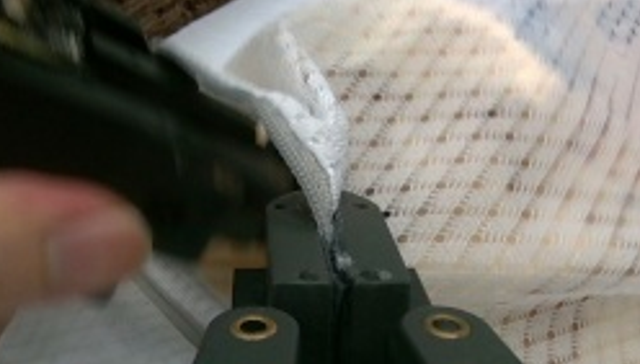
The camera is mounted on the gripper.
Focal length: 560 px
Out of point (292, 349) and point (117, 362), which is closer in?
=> point (292, 349)
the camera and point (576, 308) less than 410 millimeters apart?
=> yep
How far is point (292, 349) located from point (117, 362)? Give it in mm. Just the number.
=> 115
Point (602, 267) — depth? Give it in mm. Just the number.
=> 171
